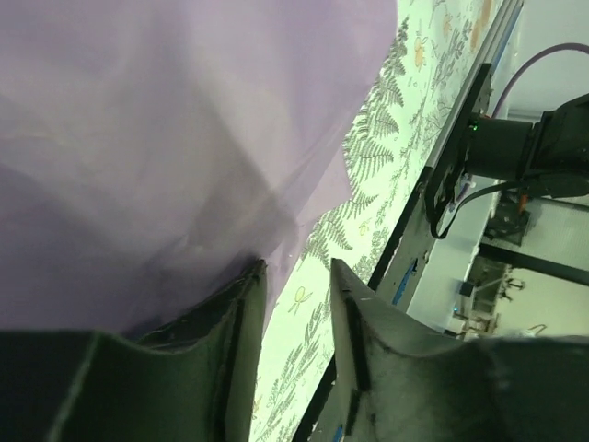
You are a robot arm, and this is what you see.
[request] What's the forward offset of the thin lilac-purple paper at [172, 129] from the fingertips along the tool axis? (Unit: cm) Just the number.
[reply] 0.5
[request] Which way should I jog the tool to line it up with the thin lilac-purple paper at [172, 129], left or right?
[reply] left
